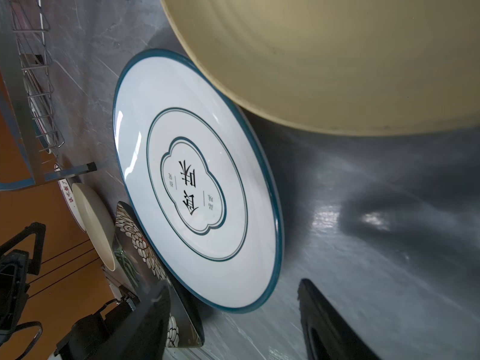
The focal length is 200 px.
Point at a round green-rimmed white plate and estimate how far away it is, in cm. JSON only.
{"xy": [194, 166], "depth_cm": 17.0}
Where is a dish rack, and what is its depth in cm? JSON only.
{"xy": [16, 60], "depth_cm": 15.5}
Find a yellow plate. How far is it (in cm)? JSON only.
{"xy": [334, 66], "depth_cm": 7.9}
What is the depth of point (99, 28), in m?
0.210
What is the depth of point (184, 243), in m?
0.221
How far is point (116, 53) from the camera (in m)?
0.204
